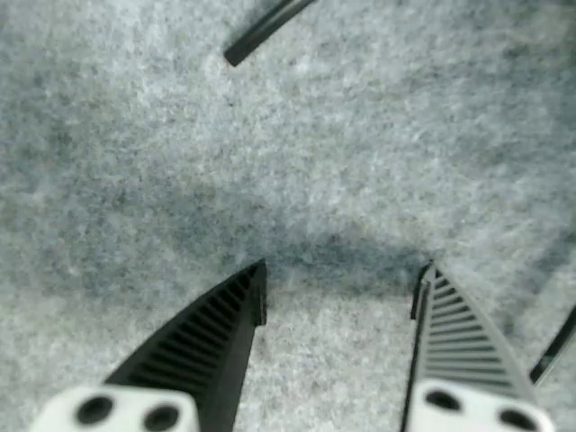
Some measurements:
distance from camera to pixel (306,410): 132 mm
pixel (445,391) depth from viewpoint: 75 mm
pixel (455,54) depth: 107 mm
pixel (183,112) observed depth: 115 mm
pixel (87,276) depth estimate: 125 mm
pixel (359,238) depth (from camera): 118 mm
